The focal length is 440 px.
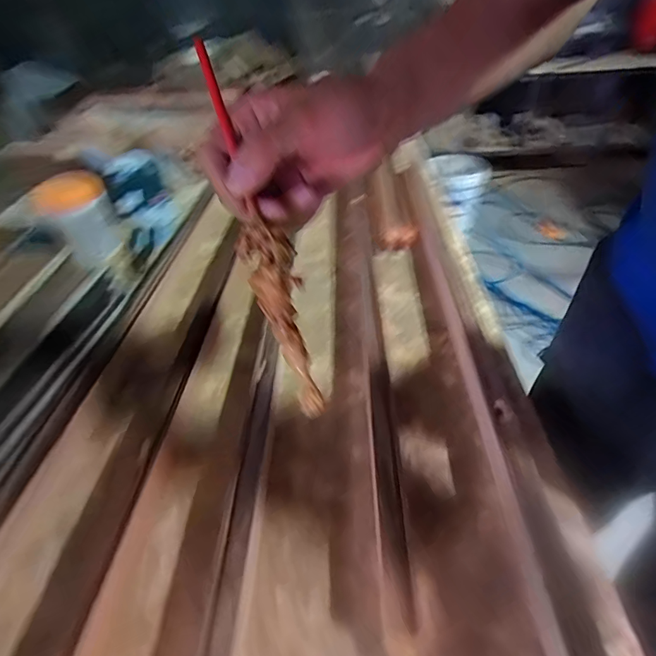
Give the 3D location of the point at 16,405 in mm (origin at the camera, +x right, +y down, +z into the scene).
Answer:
(-364, 90, 512)

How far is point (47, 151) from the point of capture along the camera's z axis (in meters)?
1.186

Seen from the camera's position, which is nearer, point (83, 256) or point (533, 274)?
point (83, 256)

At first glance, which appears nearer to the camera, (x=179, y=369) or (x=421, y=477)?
(x=421, y=477)

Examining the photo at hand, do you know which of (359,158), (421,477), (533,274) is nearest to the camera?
(359,158)

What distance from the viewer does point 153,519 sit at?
1.507ft

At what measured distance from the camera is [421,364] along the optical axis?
2.093 ft

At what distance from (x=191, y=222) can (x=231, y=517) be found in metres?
0.688

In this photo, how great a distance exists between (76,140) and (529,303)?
1.801 metres

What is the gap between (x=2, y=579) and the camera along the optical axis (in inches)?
16.86

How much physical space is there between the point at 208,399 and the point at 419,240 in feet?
1.658

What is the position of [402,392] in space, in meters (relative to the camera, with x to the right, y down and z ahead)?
(0.098, 0.085, 0.582)

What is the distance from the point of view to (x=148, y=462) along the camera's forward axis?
19.49 inches

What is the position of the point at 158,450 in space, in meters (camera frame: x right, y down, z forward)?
(-0.194, 0.141, 0.504)

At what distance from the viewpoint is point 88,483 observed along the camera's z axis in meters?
0.511

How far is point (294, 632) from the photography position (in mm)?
377

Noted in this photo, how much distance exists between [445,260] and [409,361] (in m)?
0.238

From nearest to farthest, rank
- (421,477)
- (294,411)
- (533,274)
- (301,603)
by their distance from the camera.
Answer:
(301,603) < (421,477) < (294,411) < (533,274)

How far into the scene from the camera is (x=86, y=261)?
2.932ft

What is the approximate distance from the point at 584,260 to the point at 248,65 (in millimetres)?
1896

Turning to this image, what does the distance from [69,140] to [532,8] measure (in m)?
1.346

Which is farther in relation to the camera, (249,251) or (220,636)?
(220,636)

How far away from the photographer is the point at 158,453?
504 millimetres
